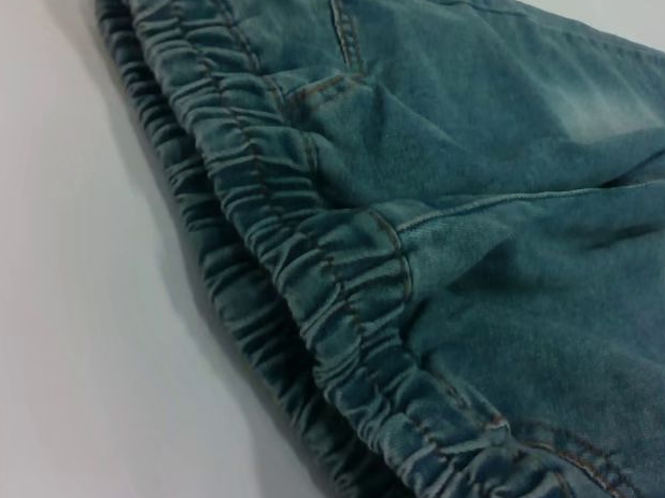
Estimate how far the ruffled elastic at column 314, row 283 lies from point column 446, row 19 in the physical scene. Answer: Measured in 3D, the distance from point column 446, row 19 to the ruffled elastic at column 314, row 283 is 0.22 m.
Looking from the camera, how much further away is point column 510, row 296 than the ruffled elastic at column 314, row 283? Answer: Taking the ruffled elastic at column 314, row 283 as the reference, point column 510, row 296 is farther away by 0.06 m.
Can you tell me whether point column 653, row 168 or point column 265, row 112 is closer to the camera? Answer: When point column 653, row 168 and point column 265, row 112 are compared by distance to the camera, the closer is point column 265, row 112.
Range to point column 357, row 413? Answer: Measured from the camera, point column 357, row 413 is 0.19 m away.
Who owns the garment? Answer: I can't tell who owns it from the photo.
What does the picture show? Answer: A blue denim garment with a gathered elastic waistband and brown stitching lies on a plain whitish surface.
